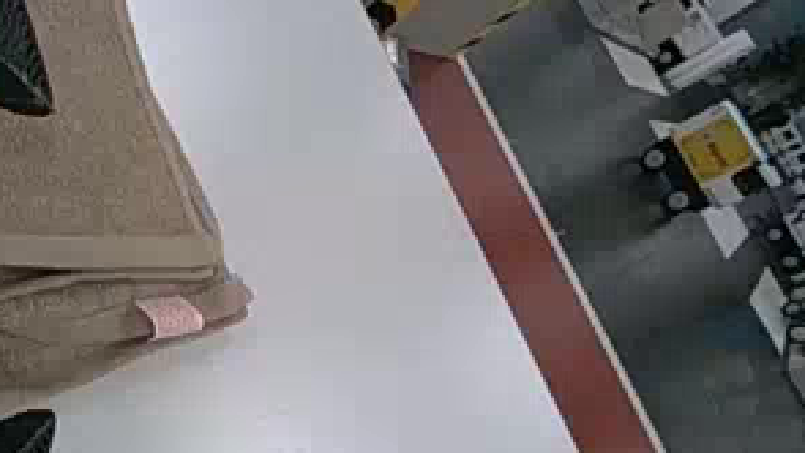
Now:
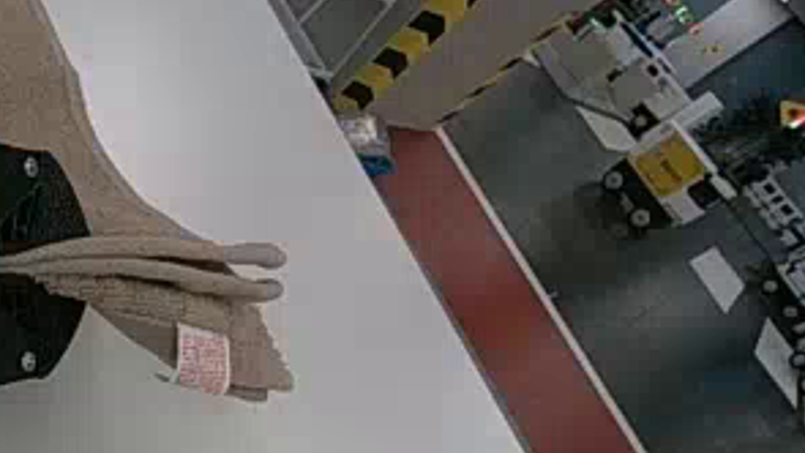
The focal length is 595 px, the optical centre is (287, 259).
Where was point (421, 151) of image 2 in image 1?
[441, 78]
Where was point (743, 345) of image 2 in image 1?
[739, 291]
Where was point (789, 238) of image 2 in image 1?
[800, 187]
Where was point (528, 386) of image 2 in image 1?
[526, 319]
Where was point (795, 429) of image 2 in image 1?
[778, 374]
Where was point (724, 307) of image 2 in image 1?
[726, 252]
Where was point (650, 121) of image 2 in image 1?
[676, 58]
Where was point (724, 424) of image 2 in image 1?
[711, 366]
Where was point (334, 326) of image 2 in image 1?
[376, 252]
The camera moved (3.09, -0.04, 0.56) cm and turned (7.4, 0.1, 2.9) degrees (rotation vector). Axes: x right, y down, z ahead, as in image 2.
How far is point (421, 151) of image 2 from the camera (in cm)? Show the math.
In image 1: (441, 78)
Lens distortion: small
With the camera's turn undone = (441, 78) rotated by (-7.4, -0.1, -2.9) degrees = (428, 152)
Disparity in x = 428 − 421 = 7 px, too small to triangulate
Estimated depth ≈ 299.5 cm
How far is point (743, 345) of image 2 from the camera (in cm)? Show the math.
In image 1: (739, 291)
Lens distortion: small
With the camera's turn undone = (739, 291) rotated by (-7.4, -0.1, -2.9) degrees = (746, 346)
Disparity in x = 746 − 743 = 3 px, too small to triangulate
Estimated depth ≈ 521.9 cm
